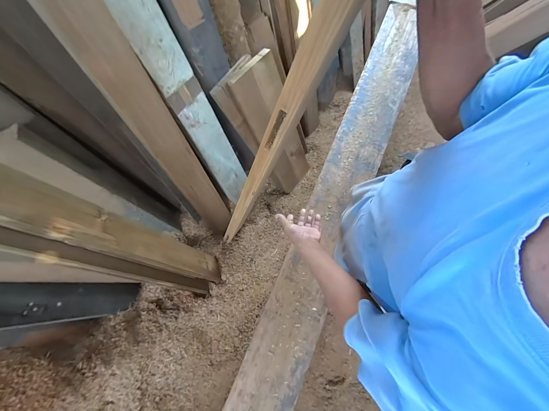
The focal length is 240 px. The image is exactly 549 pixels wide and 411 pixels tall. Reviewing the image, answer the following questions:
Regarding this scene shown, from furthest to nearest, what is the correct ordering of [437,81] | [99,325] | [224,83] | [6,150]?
[99,325] → [224,83] → [6,150] → [437,81]

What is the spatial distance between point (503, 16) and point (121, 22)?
190.5 cm

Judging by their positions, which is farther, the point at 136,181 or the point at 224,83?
the point at 136,181

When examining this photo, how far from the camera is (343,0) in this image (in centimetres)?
24.0

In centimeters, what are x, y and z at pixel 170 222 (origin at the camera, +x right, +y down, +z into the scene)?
(-45.1, 7.6, 103.4)

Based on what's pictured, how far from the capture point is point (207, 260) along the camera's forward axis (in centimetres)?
101.7

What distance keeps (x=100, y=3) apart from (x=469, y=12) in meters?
0.65

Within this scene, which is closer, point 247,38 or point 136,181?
point 247,38

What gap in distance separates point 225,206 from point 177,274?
1.218ft

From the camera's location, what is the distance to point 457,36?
0.997 ft

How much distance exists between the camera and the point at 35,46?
490 millimetres

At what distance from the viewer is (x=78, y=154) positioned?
734 millimetres

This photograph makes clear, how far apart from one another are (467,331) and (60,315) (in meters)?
0.99

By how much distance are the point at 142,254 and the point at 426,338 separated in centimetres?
72.0

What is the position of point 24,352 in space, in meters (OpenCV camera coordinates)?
(-0.750, 0.442, 0.711)

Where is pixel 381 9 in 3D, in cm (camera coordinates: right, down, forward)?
(55.9, -102.8, 124.1)

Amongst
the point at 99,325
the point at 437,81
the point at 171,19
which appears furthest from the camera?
the point at 99,325

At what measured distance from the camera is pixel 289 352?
671 millimetres

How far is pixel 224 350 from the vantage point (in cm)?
92.4

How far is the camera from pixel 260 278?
41.35 inches

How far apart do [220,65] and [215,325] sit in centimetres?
97.2

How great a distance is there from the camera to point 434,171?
321 mm

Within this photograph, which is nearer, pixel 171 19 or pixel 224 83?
pixel 171 19
